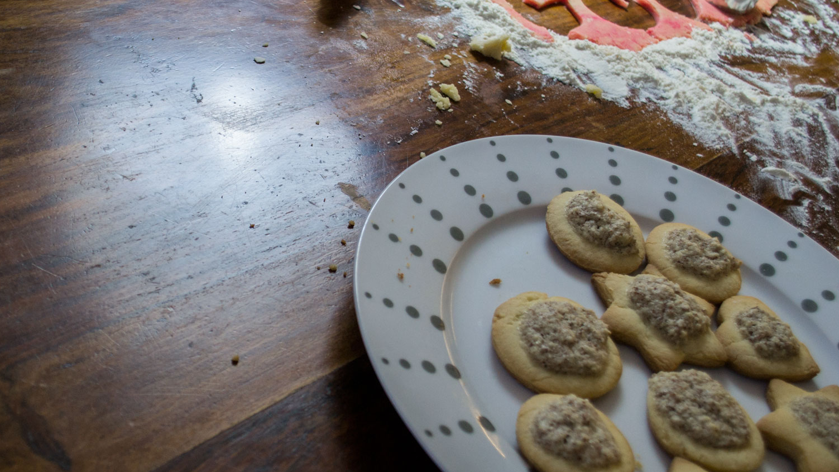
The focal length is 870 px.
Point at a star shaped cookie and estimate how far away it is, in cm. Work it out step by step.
Position in the image: (659, 320)
Edge pixels: (592, 279), (724, 361)
Apparent span = √((724 - 592)² + (361 - 279)²) = 155 px
Physical span ≈ 6.8 cm
Depth = focal length × physical span / apparent span = 870 × 6.8 / 155 = 38.2 cm
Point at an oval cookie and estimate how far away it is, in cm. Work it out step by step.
Position in the image: (555, 345)
Edge pixels: (493, 314), (619, 377)
Apparent span = √((619 - 493)² + (377 - 314)²) = 141 px
Physical span ≈ 5.8 cm
Depth = focal length × physical span / apparent span = 870 × 5.8 / 141 = 35.8 cm
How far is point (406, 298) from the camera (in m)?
0.36
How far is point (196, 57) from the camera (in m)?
0.48
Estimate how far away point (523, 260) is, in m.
0.41
